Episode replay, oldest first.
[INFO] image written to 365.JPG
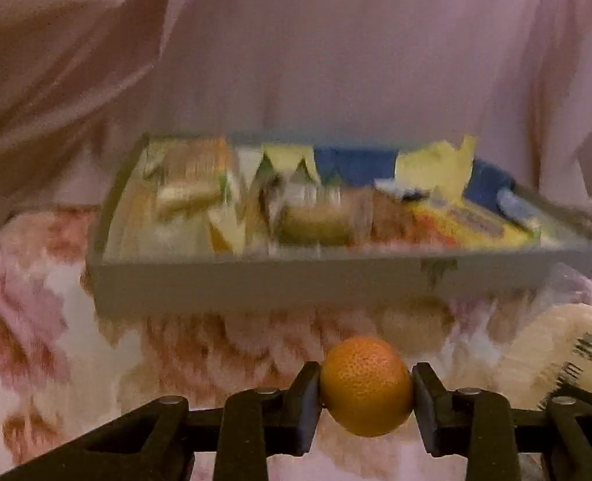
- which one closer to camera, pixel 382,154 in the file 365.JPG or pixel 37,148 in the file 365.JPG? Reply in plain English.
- Of pixel 382,154 in the file 365.JPG and pixel 37,148 in the file 365.JPG, the one in front from the camera's view is pixel 37,148 in the file 365.JPG.
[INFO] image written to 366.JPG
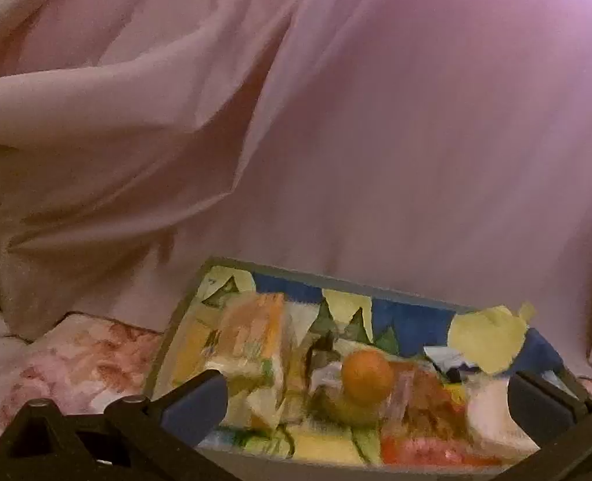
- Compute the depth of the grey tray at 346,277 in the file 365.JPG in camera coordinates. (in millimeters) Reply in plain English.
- The picture puts the grey tray at 346,277 in the file 365.JPG at a depth of 224 mm.
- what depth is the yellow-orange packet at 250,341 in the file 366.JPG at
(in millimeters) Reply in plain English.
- The estimated depth of the yellow-orange packet at 250,341 in the file 366.JPG from the camera is 271 mm.
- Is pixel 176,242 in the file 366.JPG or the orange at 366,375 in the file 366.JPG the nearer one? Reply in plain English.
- Weighing pixel 176,242 in the file 366.JPG against the orange at 366,375 in the file 366.JPG for camera distance, the nearer is the orange at 366,375 in the file 366.JPG.
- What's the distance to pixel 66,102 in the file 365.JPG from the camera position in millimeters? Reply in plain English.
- Pixel 66,102 in the file 365.JPG appears at a camera distance of 347 mm.
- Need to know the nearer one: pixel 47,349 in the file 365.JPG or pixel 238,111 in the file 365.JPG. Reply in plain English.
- Comparing how far pixel 47,349 in the file 365.JPG and pixel 238,111 in the file 365.JPG are from the camera, the nearer is pixel 47,349 in the file 365.JPG.
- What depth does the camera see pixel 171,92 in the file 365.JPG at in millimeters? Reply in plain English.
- The camera is separated from pixel 171,92 in the file 365.JPG by 452 mm.
